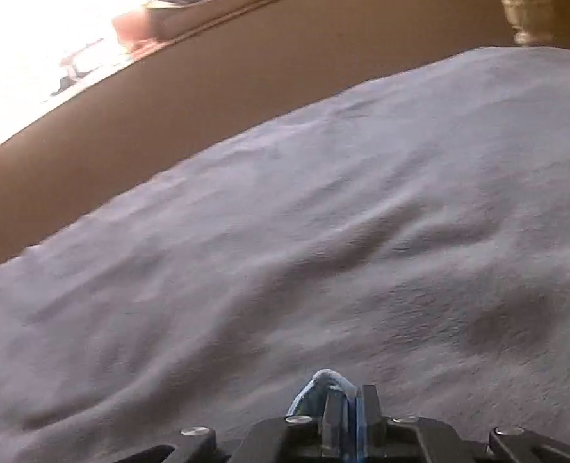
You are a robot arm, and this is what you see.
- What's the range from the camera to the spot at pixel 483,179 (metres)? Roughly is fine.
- The depth is 0.4 m.
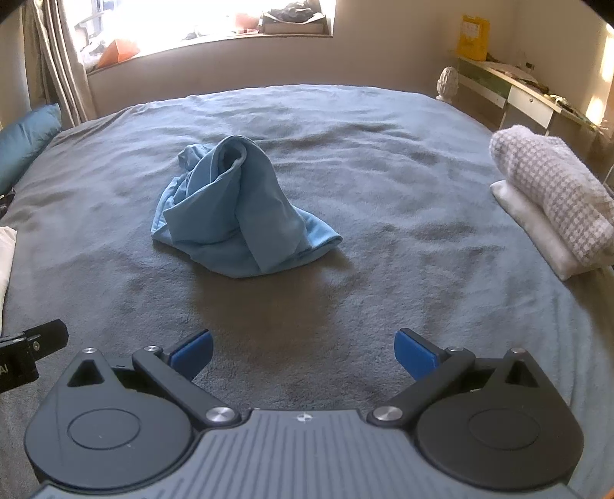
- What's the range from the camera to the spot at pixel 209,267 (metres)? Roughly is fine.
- The depth is 0.3 m.
